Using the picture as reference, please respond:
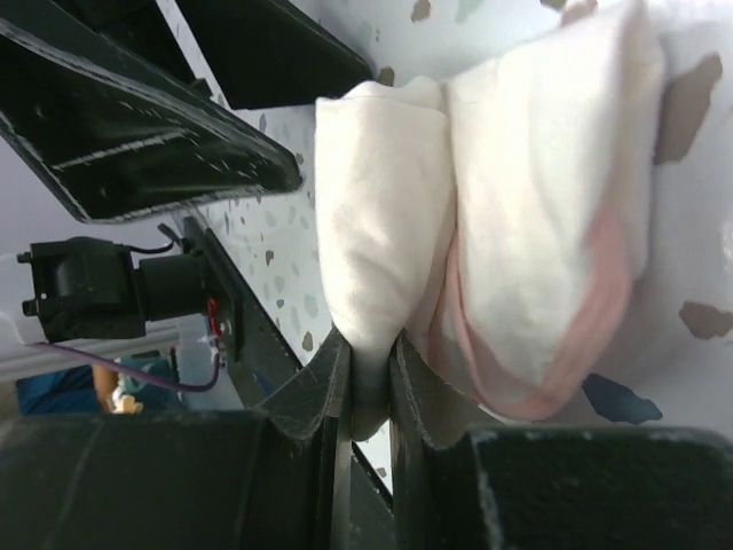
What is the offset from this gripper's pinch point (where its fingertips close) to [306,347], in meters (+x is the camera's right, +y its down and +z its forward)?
(-0.042, 0.024, 0.136)

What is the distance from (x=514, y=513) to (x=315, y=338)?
0.243 metres

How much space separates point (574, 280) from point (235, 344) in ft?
1.164

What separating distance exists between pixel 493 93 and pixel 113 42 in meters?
0.106

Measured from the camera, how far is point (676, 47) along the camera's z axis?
0.088 metres

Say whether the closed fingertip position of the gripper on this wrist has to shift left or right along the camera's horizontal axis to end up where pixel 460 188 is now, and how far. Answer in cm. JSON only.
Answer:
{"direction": "right", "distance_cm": 2.4}

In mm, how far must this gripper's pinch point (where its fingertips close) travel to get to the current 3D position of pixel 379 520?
133

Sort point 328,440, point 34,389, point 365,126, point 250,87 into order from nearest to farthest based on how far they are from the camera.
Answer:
point 328,440 → point 365,126 → point 250,87 → point 34,389

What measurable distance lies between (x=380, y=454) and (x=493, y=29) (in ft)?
0.614

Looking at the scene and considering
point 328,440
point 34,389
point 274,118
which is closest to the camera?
point 328,440

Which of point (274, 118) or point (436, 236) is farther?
point (274, 118)

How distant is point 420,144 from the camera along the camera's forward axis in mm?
117

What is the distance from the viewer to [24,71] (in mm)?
131

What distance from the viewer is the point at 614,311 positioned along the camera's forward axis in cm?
9.7

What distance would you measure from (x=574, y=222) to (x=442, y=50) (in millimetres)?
81

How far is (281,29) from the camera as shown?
0.554ft

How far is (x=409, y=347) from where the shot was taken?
120 mm

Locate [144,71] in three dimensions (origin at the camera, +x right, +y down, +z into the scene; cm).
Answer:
(-6.5, -5.9, 12.5)

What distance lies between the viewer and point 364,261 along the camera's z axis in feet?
0.391

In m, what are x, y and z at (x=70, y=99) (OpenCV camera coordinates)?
(-0.093, -0.056, 0.136)

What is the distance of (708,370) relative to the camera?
3.64 inches

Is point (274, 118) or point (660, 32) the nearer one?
point (660, 32)

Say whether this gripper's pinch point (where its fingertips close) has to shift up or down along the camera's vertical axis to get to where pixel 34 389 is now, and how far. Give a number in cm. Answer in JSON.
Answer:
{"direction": "down", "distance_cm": 30.2}

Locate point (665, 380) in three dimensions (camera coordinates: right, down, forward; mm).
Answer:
(65, 22, 100)

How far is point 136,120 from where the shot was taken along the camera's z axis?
13.5 centimetres

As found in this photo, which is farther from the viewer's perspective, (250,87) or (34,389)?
(34,389)

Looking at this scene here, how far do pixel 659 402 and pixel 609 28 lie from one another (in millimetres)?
81
